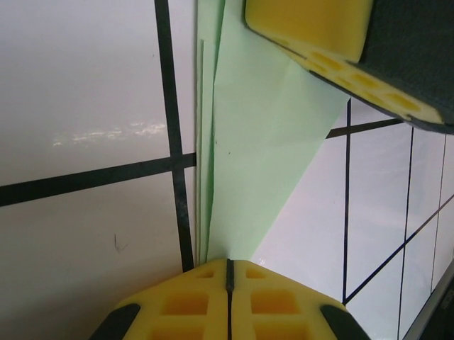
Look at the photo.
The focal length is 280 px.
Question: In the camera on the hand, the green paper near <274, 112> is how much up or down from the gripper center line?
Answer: I'd say 4.6 cm up.

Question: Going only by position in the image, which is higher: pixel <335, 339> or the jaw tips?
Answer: In the image, the jaw tips appear higher than pixel <335, 339>.

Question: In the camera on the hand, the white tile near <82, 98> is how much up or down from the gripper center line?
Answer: I'd say 5.9 cm up.

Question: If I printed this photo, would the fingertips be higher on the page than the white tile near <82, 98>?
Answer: No.

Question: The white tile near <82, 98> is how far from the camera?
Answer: Estimated at 6.1 cm.

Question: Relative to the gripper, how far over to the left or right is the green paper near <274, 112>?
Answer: Roughly 1.6 cm to the right for the green paper near <274, 112>.

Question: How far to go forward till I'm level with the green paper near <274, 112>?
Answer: Close to 3.3 cm.

